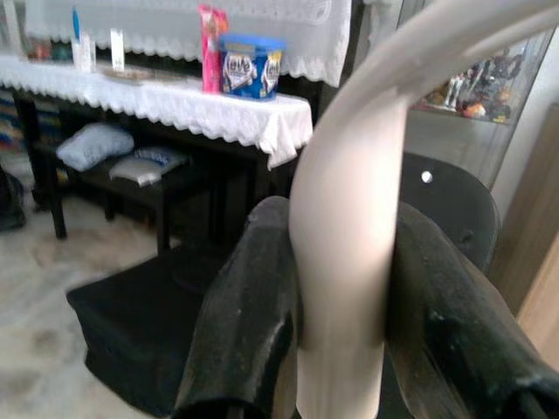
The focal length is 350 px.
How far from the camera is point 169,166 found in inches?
45.41

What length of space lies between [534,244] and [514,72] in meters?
0.529

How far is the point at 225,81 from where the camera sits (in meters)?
1.035

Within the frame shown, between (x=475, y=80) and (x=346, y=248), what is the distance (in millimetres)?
1243

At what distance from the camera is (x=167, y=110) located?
1066 millimetres

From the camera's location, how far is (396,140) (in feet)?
0.211

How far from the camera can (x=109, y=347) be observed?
2.768 ft

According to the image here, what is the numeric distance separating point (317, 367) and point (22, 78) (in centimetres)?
164.4

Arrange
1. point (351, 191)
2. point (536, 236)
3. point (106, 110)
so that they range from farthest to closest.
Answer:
point (106, 110) → point (536, 236) → point (351, 191)

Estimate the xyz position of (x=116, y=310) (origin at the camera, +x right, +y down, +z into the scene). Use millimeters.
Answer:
(-410, 275, 869)

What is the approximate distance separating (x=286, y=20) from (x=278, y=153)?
449 millimetres

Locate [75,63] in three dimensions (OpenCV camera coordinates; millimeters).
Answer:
(-750, -498, 1280)

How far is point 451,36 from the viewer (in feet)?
0.237

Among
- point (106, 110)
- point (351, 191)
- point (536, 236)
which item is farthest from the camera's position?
point (106, 110)

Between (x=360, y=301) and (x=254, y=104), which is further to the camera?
(x=254, y=104)

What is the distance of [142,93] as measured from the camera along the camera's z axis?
1.092 metres

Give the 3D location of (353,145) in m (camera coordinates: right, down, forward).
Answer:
(0.013, -0.010, 0.062)

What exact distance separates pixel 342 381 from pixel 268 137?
2.852 ft

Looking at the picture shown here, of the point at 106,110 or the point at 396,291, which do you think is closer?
the point at 396,291

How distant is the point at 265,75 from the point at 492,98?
2.286 ft

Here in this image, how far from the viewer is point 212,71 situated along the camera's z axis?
40.56 inches

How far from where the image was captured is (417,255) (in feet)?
0.218

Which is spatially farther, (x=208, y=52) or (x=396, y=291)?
(x=208, y=52)
